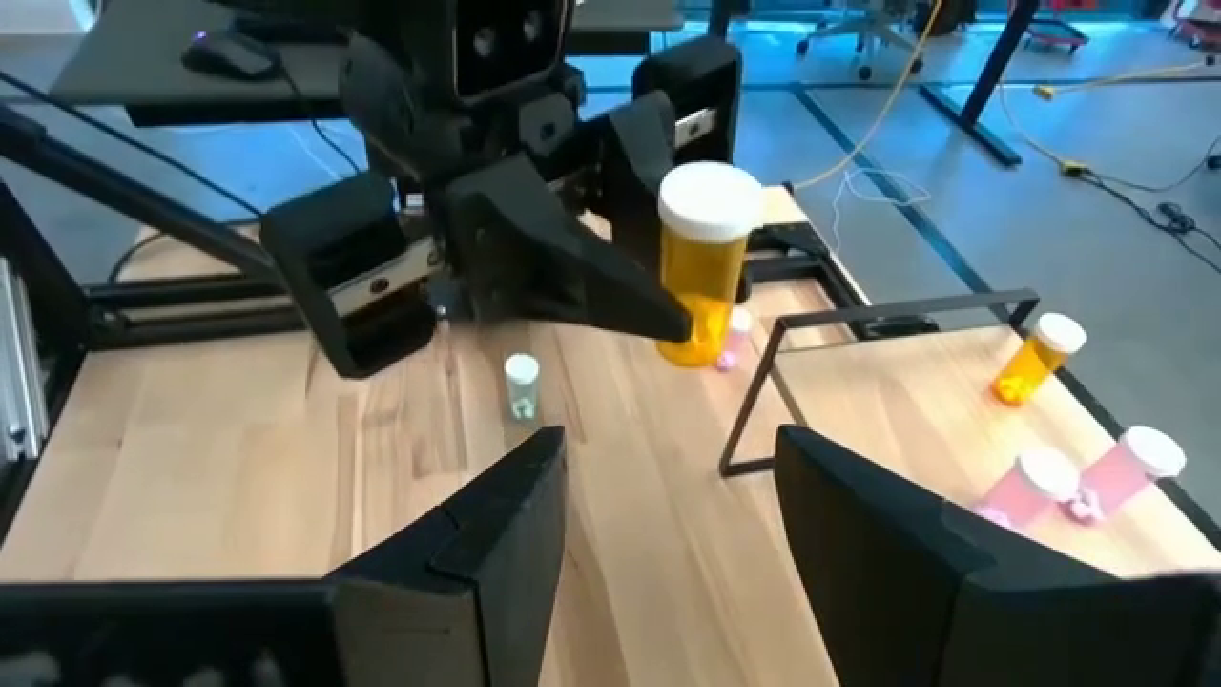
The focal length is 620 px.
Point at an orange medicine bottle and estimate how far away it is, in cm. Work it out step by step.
Position in the image: (1054, 342)
Edge pixels: (996, 395), (1071, 321)
Size in pixels = sqrt((1071 - 996)^2 + (395 - 321)^2) = 105 px
Actual size: about 6.3 cm
Distance from the camera = focal length * actual size / size in pixels = 620 * 6.3 / 105 = 37.2 cm
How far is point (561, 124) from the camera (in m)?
0.212
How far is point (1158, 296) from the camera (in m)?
2.165
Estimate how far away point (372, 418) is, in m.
0.518
